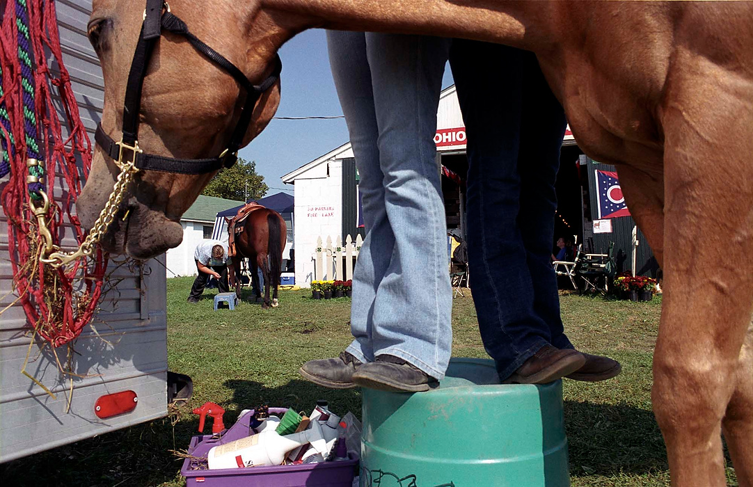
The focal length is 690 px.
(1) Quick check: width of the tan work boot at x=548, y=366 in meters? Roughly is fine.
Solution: around 0.1 m
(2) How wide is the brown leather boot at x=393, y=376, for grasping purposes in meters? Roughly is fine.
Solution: around 0.1 m
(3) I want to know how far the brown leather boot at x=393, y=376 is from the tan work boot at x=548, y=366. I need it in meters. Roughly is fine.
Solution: around 0.4 m
